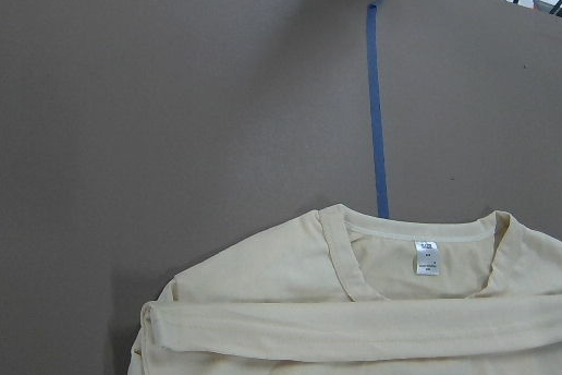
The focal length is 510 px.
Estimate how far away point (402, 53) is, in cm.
46.5
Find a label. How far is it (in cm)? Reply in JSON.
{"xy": [426, 250], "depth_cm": 40.0}
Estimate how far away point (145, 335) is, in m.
0.309
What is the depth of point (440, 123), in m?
0.453
